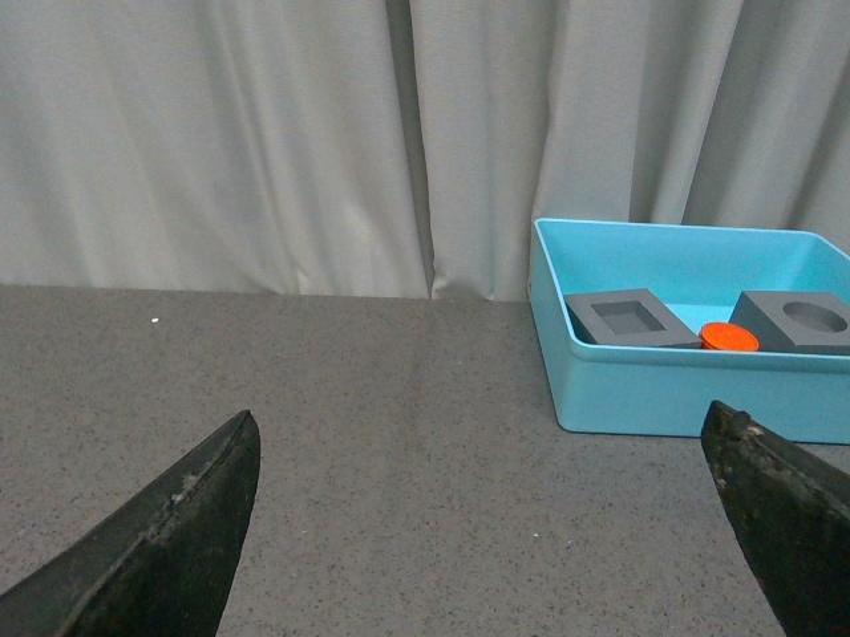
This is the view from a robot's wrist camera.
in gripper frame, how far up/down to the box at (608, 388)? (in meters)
down 0.189 meters

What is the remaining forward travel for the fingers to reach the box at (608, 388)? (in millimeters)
264 millimeters

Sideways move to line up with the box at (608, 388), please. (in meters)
right 0.138 meters

